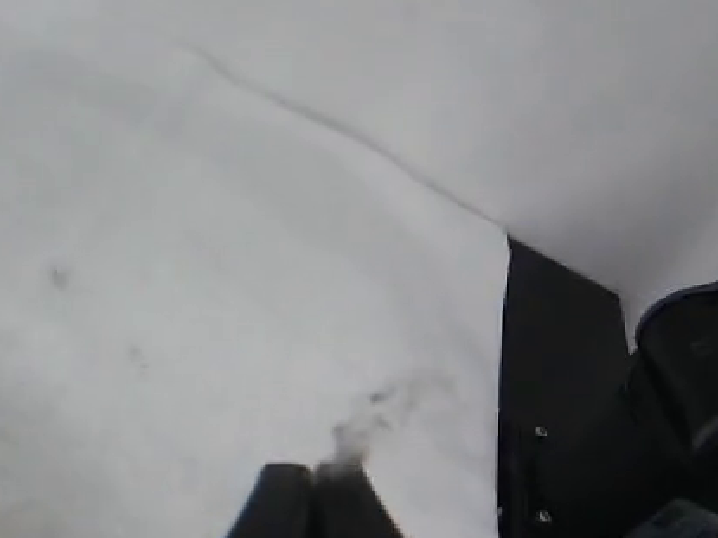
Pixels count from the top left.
1. I'm wondering how far the surface at [244, 234] is from the surface at [551, 57]. Answer in cm. No need to be exact.
26
2. What's the distance to the surface at [551, 57] from the camera position (cm)? No need to be exact.
63
3. Length of the straight line joining the surface at [244, 213] and the surface at [346, 443] (cm)? No need to be exact.
18
4. Depth to the surface at [379, 201], please. Answer in cm. No need to be exact.
67
5. What's farther from the viewpoint: the surface at [139, 76] or the surface at [403, 376]?
surface at [139, 76]
